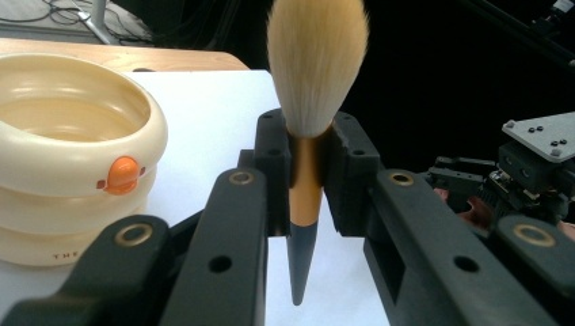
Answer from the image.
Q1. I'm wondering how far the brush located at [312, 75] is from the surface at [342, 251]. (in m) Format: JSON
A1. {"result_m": 0.28}

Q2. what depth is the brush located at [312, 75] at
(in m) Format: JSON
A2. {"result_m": 0.08}

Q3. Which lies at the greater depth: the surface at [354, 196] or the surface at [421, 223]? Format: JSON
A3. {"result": "surface at [354, 196]"}

